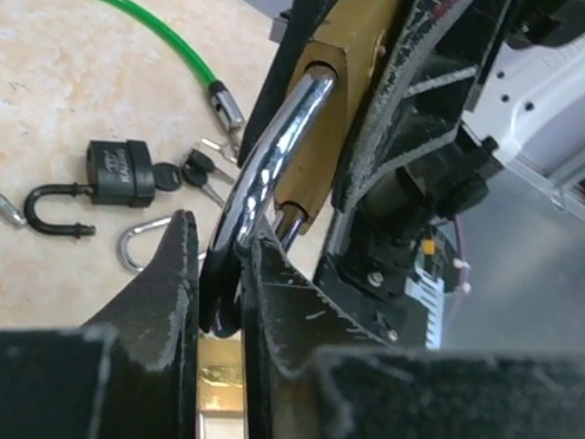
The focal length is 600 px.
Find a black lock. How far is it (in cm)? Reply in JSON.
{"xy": [119, 168], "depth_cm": 47.4}
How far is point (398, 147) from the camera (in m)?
0.18
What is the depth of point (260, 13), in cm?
78.4
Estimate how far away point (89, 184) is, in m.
0.48
